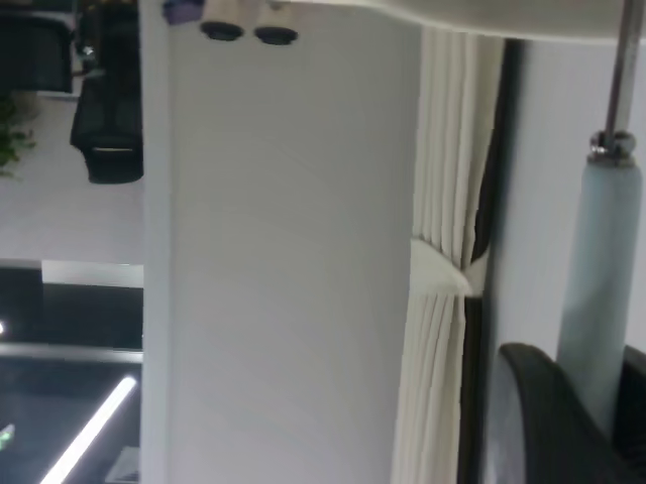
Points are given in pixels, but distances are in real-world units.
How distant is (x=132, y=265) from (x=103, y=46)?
1.63 meters

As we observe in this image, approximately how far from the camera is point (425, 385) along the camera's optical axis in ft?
3.95

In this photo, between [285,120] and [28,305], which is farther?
[28,305]

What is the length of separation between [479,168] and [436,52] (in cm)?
22.5

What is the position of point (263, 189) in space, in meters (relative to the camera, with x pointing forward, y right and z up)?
(1.336, -0.143, 0.131)

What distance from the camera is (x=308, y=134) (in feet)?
4.31

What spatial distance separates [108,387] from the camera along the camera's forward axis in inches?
170.86

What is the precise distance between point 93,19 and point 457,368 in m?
2.32

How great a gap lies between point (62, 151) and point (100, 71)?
1.19 m

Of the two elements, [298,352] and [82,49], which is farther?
[82,49]

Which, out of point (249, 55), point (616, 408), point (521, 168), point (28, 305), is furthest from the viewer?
point (28, 305)

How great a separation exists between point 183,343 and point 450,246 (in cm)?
64.2

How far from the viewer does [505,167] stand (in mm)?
1142

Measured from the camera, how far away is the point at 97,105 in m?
3.01

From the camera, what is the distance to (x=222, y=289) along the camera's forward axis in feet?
4.51

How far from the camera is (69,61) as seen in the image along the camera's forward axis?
2.70 meters

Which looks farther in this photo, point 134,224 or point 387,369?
point 134,224

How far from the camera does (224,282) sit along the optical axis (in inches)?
54.04

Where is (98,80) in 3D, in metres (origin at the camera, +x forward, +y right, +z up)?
(2.999, -1.113, 0.816)

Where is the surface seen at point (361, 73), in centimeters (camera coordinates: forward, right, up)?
(128.7, 6.6, 36.7)

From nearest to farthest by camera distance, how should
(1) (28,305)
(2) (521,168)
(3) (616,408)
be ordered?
(3) (616,408)
(2) (521,168)
(1) (28,305)

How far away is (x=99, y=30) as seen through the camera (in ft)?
8.96

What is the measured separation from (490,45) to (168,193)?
721 mm
